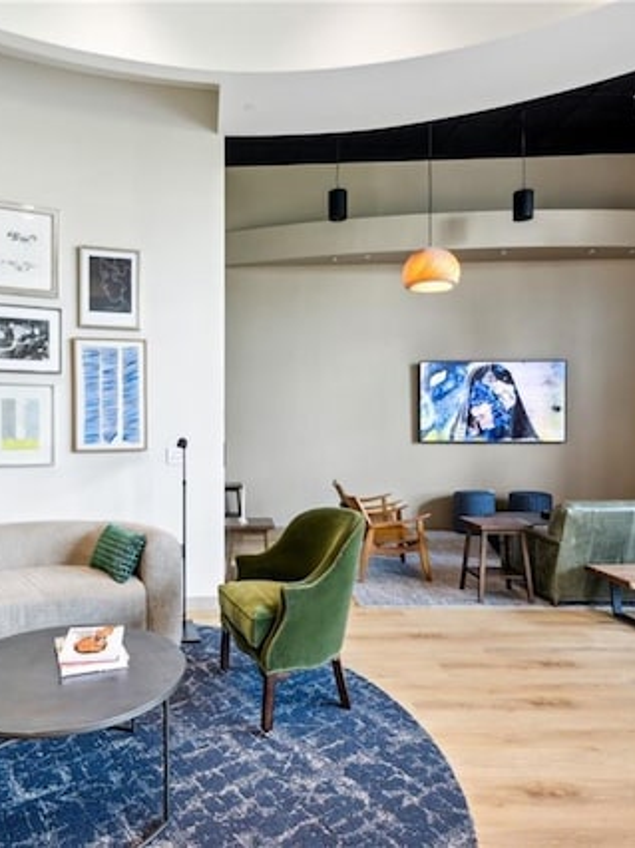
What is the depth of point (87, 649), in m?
2.172
